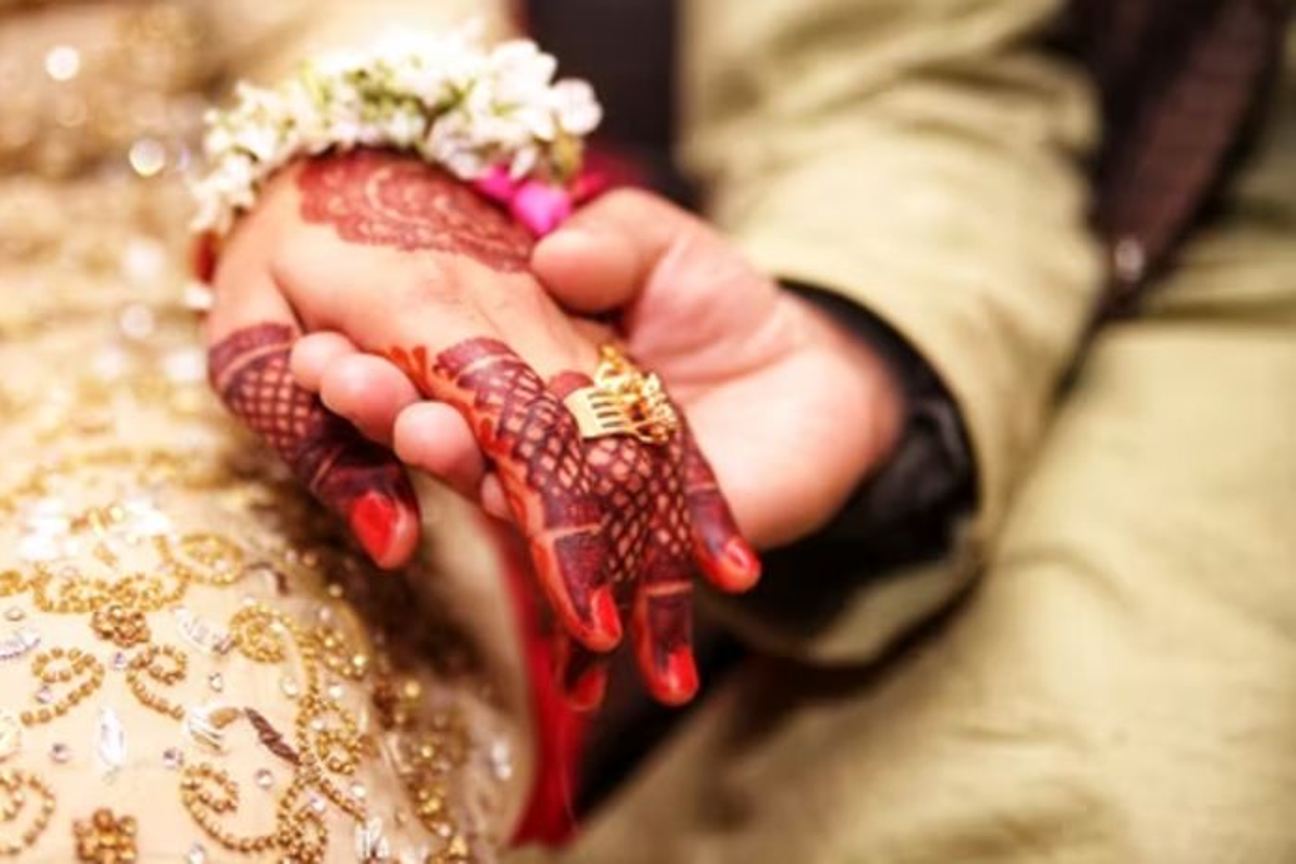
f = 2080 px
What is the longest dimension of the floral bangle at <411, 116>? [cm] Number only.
10.3

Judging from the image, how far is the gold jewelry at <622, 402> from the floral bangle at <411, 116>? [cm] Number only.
10.8

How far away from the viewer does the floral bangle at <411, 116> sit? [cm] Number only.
54.2

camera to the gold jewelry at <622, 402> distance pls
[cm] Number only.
48.6

